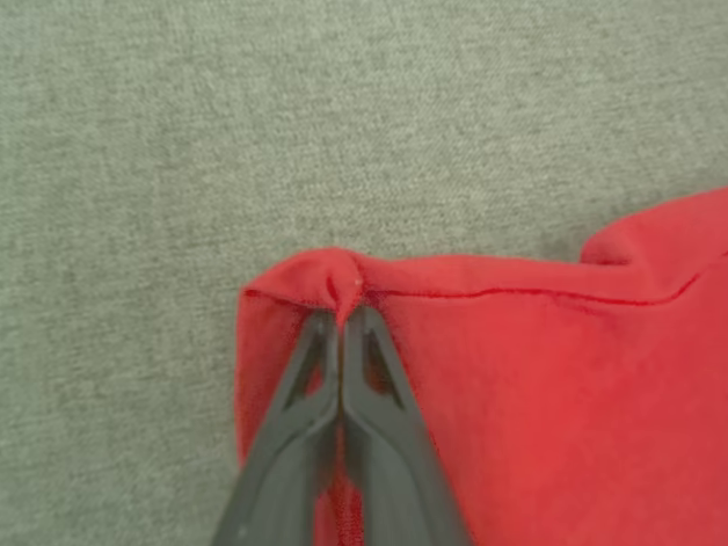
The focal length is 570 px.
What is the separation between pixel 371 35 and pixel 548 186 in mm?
48

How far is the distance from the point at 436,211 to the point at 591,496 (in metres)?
0.057

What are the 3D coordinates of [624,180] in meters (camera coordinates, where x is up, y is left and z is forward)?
(0.019, -0.052, 0.117)

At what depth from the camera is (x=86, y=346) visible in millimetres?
92

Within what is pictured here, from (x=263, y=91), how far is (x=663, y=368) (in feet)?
0.306

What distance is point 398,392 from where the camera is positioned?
8.0 cm

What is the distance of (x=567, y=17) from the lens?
12.8 centimetres

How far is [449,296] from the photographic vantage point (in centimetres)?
10.6

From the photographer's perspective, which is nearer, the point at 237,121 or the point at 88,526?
the point at 88,526

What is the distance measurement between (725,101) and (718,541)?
9.1cm

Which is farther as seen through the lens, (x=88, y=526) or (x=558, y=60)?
(x=558, y=60)

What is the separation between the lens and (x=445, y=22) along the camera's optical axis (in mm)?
122

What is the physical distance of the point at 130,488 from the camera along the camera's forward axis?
0.088 metres

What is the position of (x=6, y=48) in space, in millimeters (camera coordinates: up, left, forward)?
(45, 71, 105)

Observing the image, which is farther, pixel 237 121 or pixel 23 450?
pixel 237 121

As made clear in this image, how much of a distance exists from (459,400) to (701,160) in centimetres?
7.4

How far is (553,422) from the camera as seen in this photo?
102 millimetres

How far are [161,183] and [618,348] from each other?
0.296 feet

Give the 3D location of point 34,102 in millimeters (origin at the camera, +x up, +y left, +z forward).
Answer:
(33, 63, 103)

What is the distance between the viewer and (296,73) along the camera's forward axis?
113 millimetres

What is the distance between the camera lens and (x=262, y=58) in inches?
4.43
